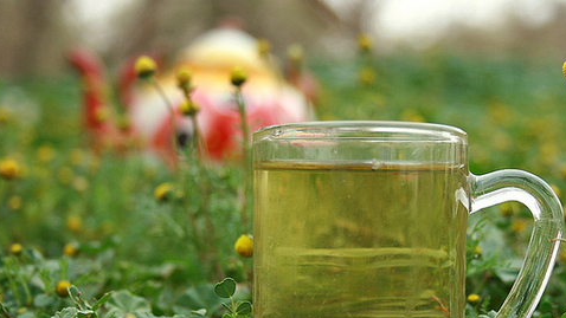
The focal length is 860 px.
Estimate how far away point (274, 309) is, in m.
0.314
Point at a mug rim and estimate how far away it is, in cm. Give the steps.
Pixel: (360, 131)
Endpoints: (256, 131), (467, 134)
Apparent size = √((467 - 256)² + (134 - 131)²) = 211 px
Actual size ≈ 7.4 cm
Depth = focal length × actual size / apparent size = 860 × 7.4 / 211 = 30.2 cm
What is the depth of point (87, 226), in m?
0.617
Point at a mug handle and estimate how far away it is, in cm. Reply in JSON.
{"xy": [534, 252], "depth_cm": 32.5}
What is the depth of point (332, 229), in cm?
30.2
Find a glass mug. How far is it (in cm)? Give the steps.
Pixel: (378, 251)
Endpoints: (255, 277), (560, 213)
Apparent size = √((560 - 255)² + (277 - 213)²) = 312 px
Actual size ≈ 11.0 cm
Depth = focal length × actual size / apparent size = 860 × 11.0 / 312 = 30.3 cm
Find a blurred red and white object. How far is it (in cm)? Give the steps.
Pixel: (205, 93)
Endpoints: (84, 110), (304, 93)
Apparent size = √((304 - 84)² + (110 - 93)²) = 221 px
Actual size ≈ 19.3 cm
Depth = focal length × actual size / apparent size = 860 × 19.3 / 221 = 75.1 cm
